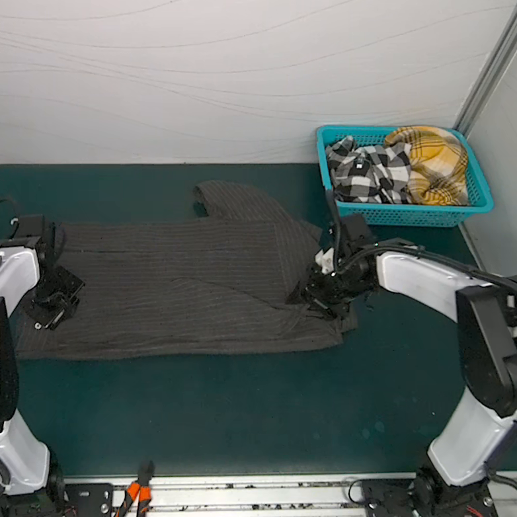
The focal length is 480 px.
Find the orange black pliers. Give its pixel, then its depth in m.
(140, 487), 0.759 m
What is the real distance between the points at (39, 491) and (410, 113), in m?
1.089
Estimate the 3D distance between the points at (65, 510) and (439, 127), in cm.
110.2
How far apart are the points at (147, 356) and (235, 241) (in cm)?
32.9
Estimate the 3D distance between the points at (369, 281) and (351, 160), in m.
0.468
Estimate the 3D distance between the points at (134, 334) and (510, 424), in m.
0.613
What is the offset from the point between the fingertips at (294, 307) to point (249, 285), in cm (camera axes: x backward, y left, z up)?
-6.1, 8.2, 3.2
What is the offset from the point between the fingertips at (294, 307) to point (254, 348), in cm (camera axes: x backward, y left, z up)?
3.9, 8.4, -7.1
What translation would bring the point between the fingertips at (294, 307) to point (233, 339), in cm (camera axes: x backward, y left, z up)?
2.9, 12.2, -5.6
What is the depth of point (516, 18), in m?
0.965
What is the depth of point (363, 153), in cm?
114.4
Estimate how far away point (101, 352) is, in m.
0.914
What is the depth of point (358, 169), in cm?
110.6
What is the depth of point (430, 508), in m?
0.684
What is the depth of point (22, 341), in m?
0.917
